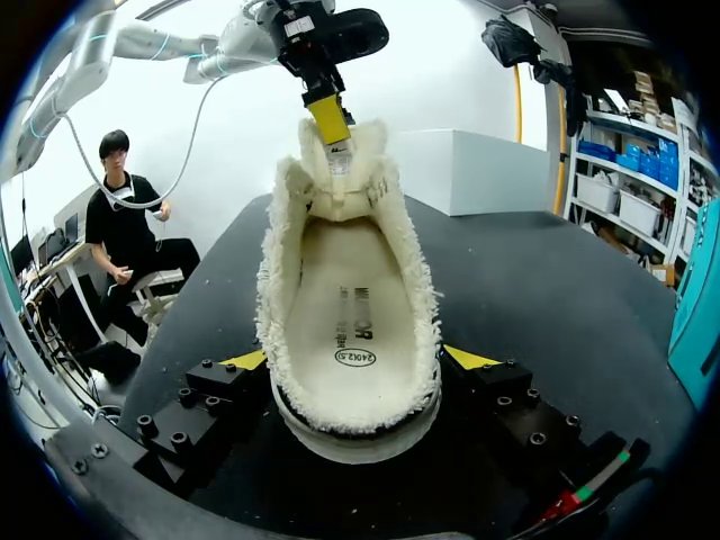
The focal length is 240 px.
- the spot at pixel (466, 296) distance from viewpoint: 17.6 centimeters.
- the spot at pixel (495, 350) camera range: 12.4 centimeters.
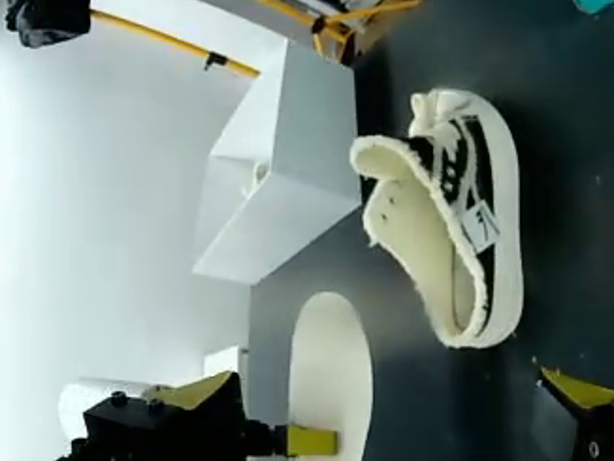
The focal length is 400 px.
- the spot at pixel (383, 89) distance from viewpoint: 57.6 centimeters.
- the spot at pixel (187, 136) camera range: 184.6 centimeters.
